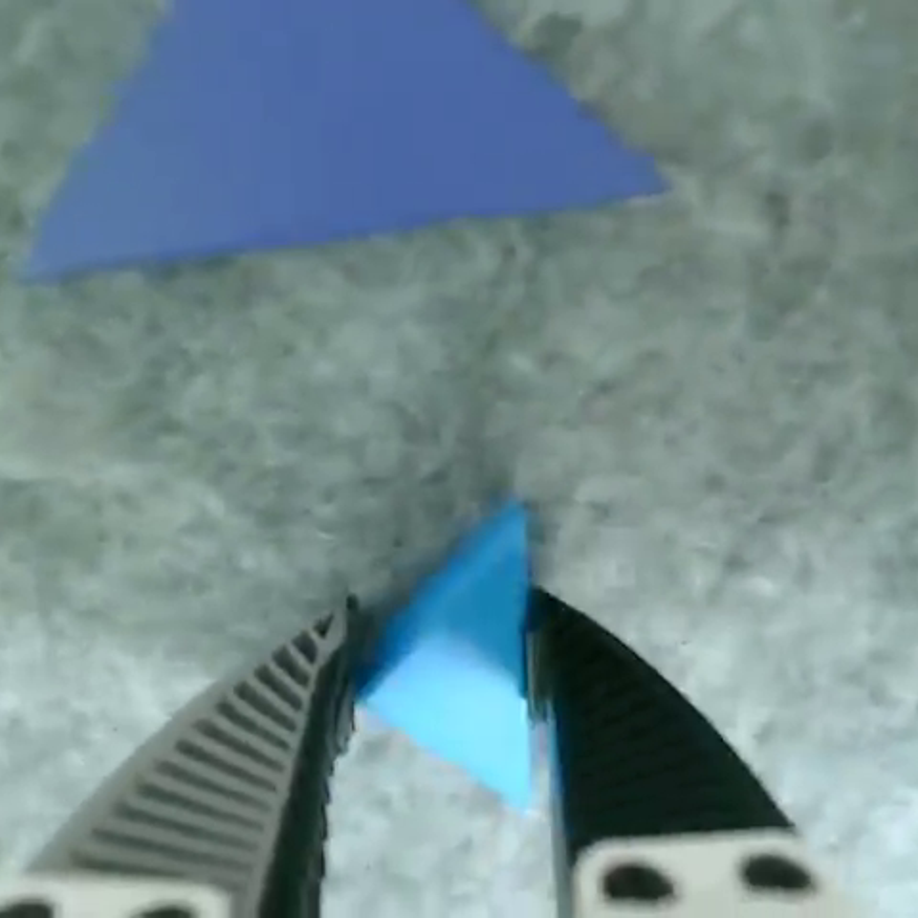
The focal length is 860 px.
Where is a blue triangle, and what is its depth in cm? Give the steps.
Location: (446, 677)
Edge pixels: (375, 657), (524, 655)
Size in the image = √((524 − 375)² + (657 − 655)²) = 149 px
True size ≈ 2.0 cm
Distance = focal length × true size / size in the image = 860 × 2.0 / 149 = 11.5 cm
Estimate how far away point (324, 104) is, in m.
0.087
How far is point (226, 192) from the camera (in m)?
0.089
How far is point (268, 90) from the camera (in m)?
0.085
